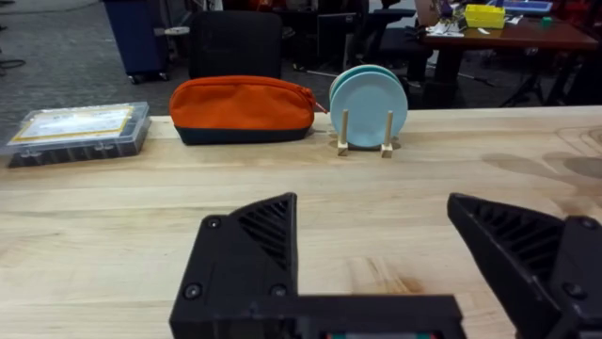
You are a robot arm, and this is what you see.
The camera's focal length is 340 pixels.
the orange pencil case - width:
4.2 inches
